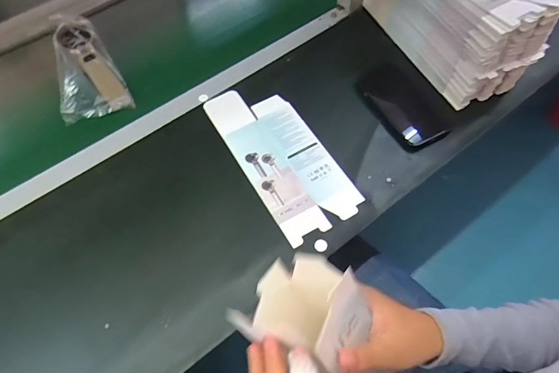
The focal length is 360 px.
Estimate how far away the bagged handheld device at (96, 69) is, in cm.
57.1
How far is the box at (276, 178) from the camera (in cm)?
51.0
